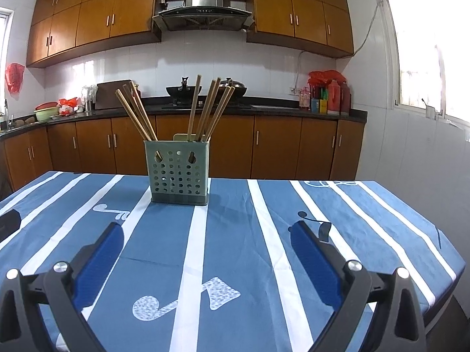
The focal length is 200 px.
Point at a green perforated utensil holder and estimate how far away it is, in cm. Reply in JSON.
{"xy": [178, 163], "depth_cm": 40.6}
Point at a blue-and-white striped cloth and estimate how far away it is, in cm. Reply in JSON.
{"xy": [207, 293], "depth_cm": 22.3}
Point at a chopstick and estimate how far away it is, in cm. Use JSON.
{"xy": [229, 91], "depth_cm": 31.7}
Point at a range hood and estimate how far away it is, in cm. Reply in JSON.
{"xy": [204, 11], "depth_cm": 129.6}
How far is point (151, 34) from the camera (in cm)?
147.8
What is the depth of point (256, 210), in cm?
41.6
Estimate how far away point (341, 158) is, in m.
1.611
